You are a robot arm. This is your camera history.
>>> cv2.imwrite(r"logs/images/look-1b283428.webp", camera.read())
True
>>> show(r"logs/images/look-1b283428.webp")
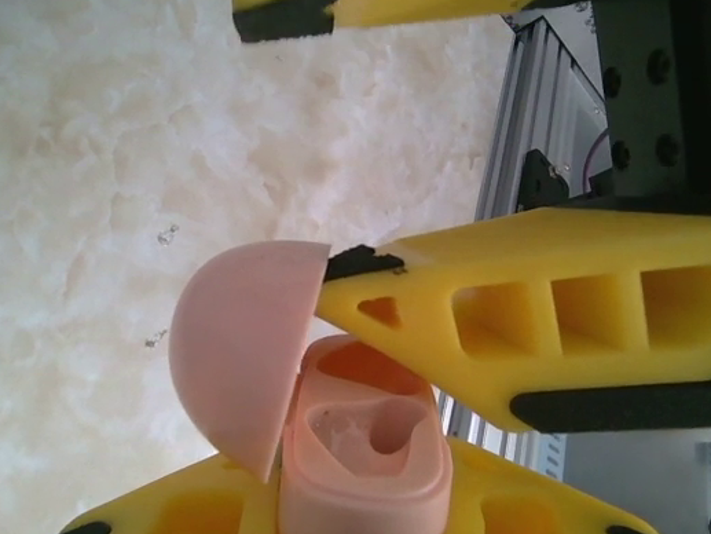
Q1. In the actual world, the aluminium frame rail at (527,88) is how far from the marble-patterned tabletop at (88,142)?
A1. 47.2 centimeters

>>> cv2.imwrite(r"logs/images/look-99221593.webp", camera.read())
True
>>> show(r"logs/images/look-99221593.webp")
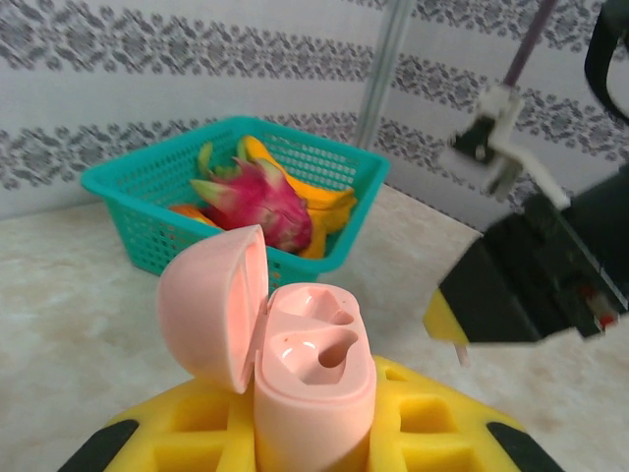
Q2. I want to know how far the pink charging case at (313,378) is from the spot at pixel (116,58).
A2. 51.2 centimeters

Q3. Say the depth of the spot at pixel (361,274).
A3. 50.2 centimeters

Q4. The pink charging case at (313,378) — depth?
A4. 7.3 centimeters

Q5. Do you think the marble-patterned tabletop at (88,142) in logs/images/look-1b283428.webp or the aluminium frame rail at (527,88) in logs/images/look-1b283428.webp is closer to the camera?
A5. The marble-patterned tabletop

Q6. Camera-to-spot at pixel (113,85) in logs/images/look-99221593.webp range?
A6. 47.1 centimeters

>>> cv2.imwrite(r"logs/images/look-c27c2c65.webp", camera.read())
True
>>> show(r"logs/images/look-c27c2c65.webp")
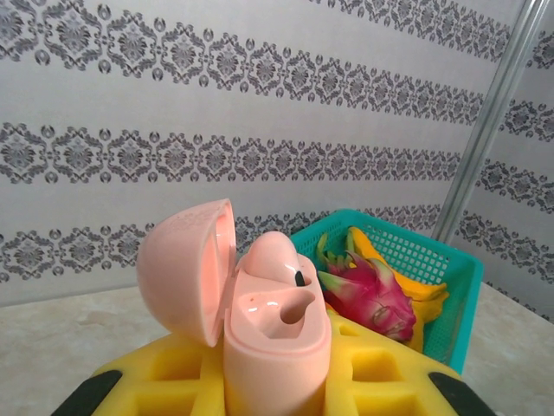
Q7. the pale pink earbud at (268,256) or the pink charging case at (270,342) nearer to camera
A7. The pink charging case

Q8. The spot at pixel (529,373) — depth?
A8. 49.5 centimeters

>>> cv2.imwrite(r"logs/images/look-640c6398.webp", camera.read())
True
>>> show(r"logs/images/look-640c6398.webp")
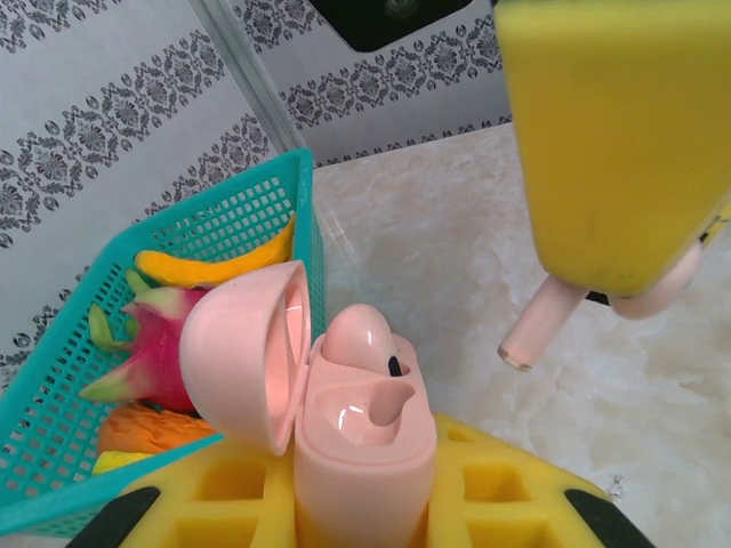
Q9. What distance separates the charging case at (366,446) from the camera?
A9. 5.9 centimeters

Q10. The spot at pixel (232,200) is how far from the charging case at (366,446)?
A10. 47.5 centimeters

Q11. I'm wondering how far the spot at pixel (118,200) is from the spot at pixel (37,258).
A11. 11.4 centimeters

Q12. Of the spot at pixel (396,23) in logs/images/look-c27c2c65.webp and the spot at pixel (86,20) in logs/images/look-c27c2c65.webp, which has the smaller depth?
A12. The spot at pixel (86,20) in logs/images/look-c27c2c65.webp

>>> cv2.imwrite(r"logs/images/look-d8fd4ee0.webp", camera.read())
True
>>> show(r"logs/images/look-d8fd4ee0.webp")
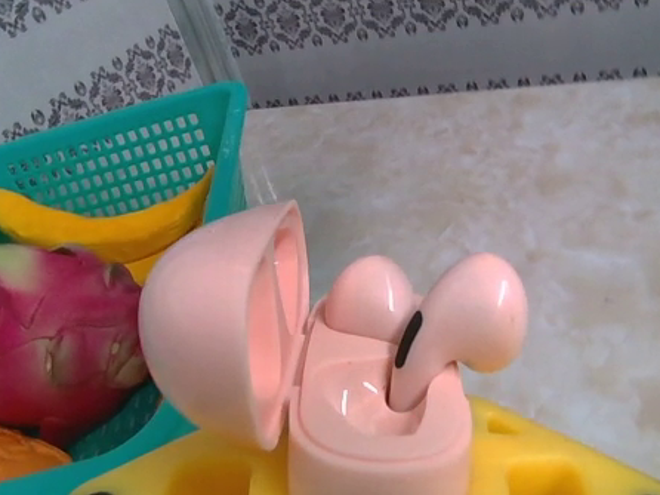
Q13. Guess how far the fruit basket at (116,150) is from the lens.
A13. 48.9 centimeters

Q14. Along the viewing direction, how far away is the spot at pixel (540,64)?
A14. 61.1 centimeters

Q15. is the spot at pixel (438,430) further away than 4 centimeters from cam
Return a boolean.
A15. True

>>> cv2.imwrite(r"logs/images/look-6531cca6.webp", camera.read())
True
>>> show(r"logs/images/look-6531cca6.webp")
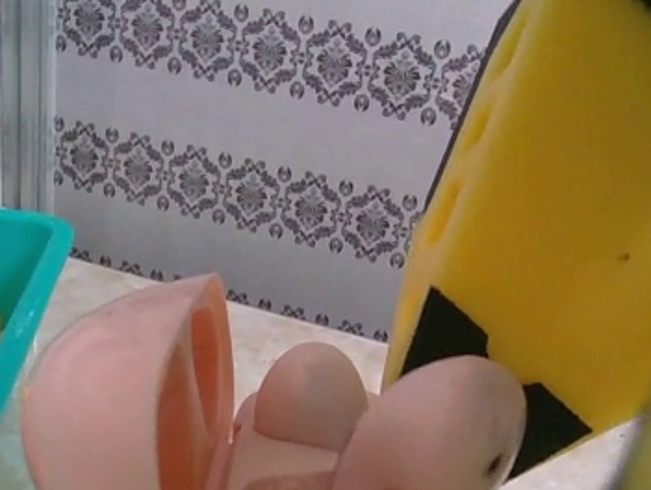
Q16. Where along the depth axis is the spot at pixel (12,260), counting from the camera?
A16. 45.3 centimeters

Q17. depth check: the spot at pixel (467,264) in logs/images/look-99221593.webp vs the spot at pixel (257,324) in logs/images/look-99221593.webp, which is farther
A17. The spot at pixel (467,264) in logs/images/look-99221593.webp

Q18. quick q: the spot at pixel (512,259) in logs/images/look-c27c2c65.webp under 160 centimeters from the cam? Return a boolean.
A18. True

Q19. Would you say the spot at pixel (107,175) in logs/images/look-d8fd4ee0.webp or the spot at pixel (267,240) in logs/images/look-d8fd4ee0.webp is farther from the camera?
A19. The spot at pixel (107,175) in logs/images/look-d8fd4ee0.webp

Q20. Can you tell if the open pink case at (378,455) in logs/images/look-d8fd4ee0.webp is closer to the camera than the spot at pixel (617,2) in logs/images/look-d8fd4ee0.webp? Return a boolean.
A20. True

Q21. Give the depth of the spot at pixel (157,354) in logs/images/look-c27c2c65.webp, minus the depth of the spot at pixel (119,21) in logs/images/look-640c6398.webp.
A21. -47.1 centimeters

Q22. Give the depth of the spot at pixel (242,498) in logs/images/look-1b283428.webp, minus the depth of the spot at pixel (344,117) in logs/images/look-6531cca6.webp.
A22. -58.3 centimeters

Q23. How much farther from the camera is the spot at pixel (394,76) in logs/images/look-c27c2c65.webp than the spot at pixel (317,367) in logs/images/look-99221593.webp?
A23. 53.5 centimeters

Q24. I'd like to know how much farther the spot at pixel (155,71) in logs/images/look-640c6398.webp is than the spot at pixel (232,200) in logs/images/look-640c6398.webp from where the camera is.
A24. 8.2 centimeters

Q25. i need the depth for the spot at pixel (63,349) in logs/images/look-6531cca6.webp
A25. 6.4 centimeters

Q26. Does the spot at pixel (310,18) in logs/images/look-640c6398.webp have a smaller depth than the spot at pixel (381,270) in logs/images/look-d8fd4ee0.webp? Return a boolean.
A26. False

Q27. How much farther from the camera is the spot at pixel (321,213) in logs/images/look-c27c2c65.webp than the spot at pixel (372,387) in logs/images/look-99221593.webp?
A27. 60.1 centimeters

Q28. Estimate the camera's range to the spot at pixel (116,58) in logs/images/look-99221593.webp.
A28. 45.9 centimeters

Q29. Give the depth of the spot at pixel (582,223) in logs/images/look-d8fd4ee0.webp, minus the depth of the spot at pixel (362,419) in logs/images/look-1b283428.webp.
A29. 30.4 centimeters

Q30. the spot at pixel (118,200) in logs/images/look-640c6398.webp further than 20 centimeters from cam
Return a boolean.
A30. True

